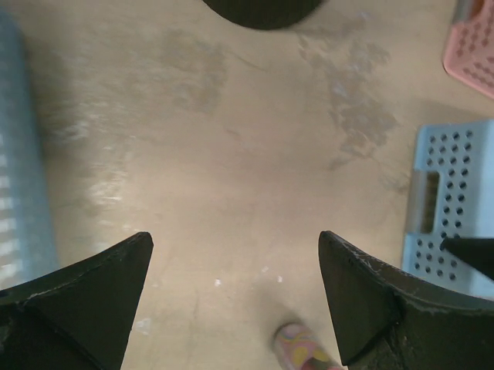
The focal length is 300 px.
After going 10 cm forward, am I still short of the blue basket at [451, 190]?
yes
how much left or right till im lined up with the blue basket at [451, 190]
No need to be exact.
25 cm to the right
How far must the fingertips go to be at the pink basket at [468, 55]? No need to be exact.
~41 cm
